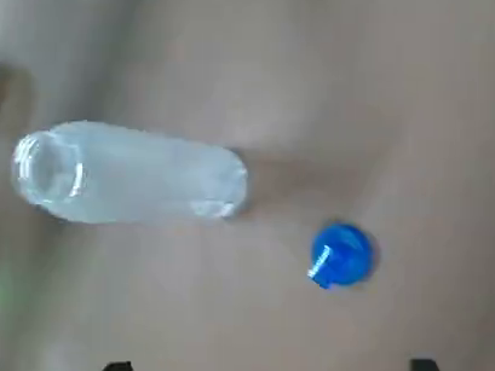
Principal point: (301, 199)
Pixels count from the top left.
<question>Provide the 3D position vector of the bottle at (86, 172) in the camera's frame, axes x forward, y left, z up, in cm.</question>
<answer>(36.9, 17.0, 2.1)</answer>
